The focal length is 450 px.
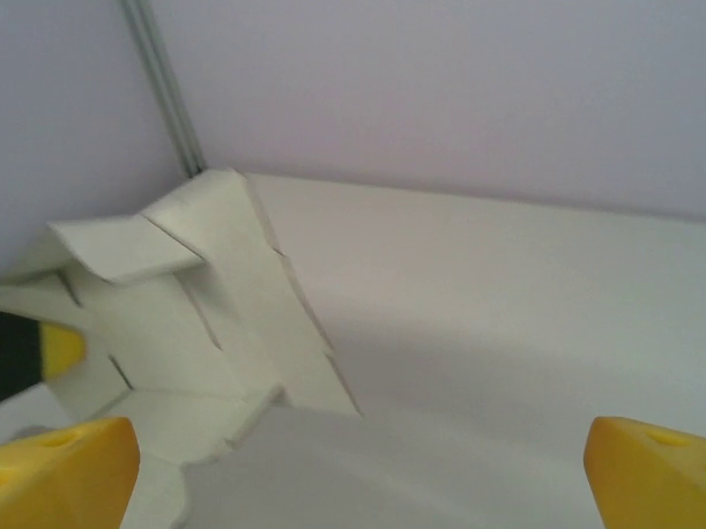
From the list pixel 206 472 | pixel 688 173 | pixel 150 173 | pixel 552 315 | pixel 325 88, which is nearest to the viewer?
pixel 206 472

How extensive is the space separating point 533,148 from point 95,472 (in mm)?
601

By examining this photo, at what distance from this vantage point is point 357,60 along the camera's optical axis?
0.626m

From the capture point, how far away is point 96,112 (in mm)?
721

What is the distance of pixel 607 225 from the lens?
0.525 metres

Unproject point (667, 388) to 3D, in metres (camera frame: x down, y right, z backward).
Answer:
(0.097, 0.244, -0.343)

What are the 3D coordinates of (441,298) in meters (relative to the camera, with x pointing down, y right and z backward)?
(0.035, 0.093, -0.468)

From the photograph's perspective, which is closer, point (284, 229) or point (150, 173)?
point (284, 229)

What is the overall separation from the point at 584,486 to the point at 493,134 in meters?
0.439

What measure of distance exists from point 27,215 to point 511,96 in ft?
2.302

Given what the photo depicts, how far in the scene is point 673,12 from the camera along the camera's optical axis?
42.9 centimetres

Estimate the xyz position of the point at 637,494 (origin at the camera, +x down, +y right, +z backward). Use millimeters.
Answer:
(41, 50, -78)

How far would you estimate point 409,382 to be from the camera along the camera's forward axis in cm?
38.8

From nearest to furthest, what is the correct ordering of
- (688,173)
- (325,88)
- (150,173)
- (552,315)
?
1. (552,315)
2. (688,173)
3. (325,88)
4. (150,173)

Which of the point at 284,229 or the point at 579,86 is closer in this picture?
the point at 579,86

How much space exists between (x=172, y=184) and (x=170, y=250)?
0.759 m

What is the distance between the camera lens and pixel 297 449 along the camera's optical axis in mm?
352

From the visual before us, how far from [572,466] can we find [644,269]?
24.8cm

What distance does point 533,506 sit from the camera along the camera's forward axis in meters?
0.291

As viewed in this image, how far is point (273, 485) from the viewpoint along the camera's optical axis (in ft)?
1.090

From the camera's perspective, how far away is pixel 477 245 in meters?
0.532

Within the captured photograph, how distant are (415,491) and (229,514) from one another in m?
0.133
